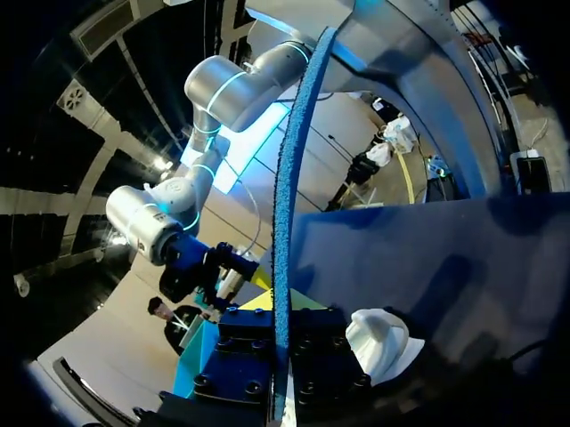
Figure out whether the spot at [394, 152] or the spot at [175, 260] is nearer the camera. Reply in plain English.
=> Comparing the spot at [175, 260] and the spot at [394, 152], the smaller distance from the camera belongs to the spot at [175, 260].
Say which is nearer to the lens: the spot at [363, 189] or the spot at [423, 213]. Reply in plain English.
=> Of the spot at [363, 189] and the spot at [423, 213], nearest the camera position is the spot at [423, 213].
What is the distance between the camera and the spot at [145, 217]? Reply in plain English.
=> The spot at [145, 217] is at a depth of 0.266 meters.
Which of the spot at [381, 364] and the spot at [378, 111] is the camera farther from? Reply in plain English.
=> Of the spot at [381, 364] and the spot at [378, 111], the camera is farther from the spot at [378, 111].
